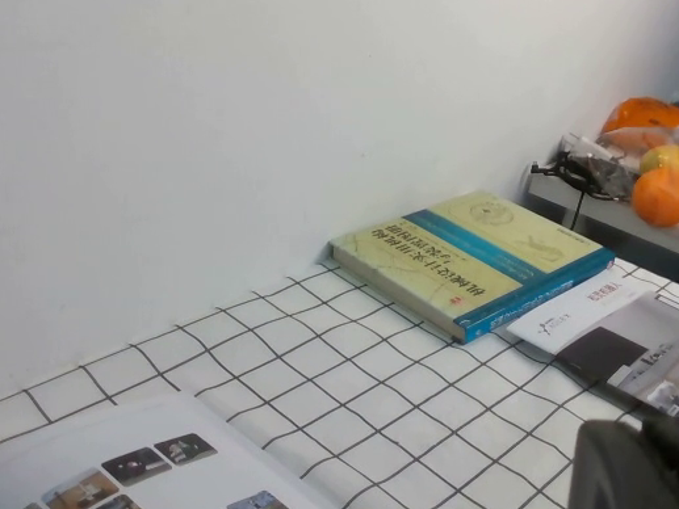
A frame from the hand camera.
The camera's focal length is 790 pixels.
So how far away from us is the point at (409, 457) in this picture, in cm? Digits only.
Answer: 61.0
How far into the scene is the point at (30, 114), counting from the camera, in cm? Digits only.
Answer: 52.7
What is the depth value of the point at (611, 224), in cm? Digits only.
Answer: 109.5
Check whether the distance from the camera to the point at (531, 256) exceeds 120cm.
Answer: no
